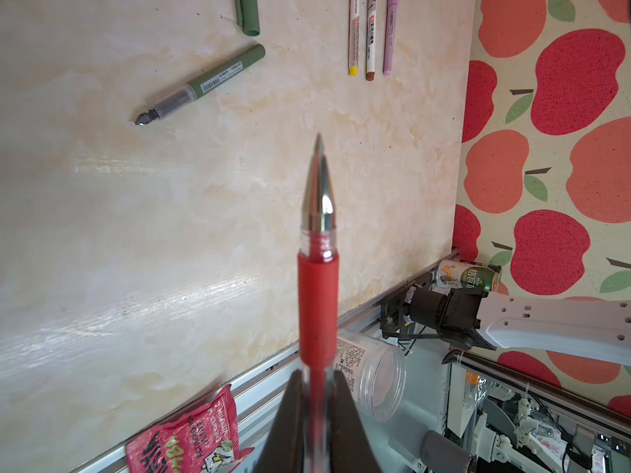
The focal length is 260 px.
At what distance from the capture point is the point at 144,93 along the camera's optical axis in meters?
0.18

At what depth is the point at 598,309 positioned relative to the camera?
0.29 m

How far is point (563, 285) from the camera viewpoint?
0.60 metres

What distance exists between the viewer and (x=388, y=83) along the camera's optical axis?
38.2 cm

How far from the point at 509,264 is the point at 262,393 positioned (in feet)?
2.18

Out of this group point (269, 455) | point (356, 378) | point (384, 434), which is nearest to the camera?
point (269, 455)

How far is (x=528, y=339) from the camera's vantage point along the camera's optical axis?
0.34 meters

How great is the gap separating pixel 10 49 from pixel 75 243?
0.10m

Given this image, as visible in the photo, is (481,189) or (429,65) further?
(481,189)

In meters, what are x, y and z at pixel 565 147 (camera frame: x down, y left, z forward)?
(-0.178, -0.534, 0.561)

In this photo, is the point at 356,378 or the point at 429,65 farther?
the point at 429,65

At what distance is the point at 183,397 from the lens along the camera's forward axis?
0.23 m

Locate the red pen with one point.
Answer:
(318, 287)

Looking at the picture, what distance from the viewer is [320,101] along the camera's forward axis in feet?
0.96

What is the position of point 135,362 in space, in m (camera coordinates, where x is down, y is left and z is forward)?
(0.086, 0.133, 0.196)

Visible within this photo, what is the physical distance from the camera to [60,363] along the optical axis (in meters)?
0.17

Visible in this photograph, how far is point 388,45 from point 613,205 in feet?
1.82

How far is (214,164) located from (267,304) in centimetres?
13.9
